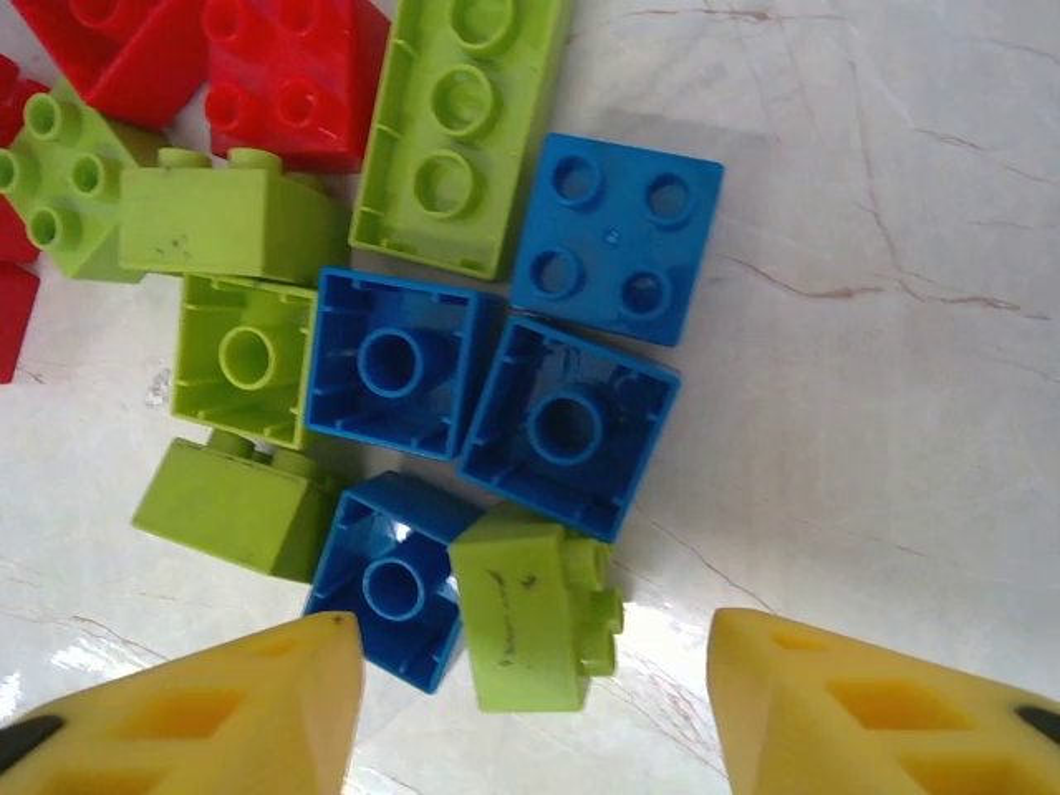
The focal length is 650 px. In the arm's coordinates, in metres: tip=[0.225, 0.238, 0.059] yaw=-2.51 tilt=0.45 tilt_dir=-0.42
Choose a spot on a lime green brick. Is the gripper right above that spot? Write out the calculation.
Lime green brick: at (527, 610)
Where the gripper would land: (558, 596)
Offset right in the picture ≈ -0.005 m
Offset up in the picture ≈ -0.004 m
Picture right, in the arm's axes = (cos(yaw), sin(yaw)) = (cos(-2.51), sin(-2.51)) = (-0.807, -0.590)
Picture up, in the arm's axes = (-sin(yaw), cos(yaw)) = (0.590, -0.807)
Move = offset right · picture right + offset up · picture up = -0.005 · (-0.807, -0.590) + (-0.004) · (0.590, -0.807) = (0.002, 0.006) m
Target = tip + move = (0.225, 0.238) + (0.002, 0.006) = (0.227, 0.244) m
Distance to move = √(0.002² + 0.006²) = 0.006 m
Lined up (within 0.02 m)? 0.006 < 0.02, so yes
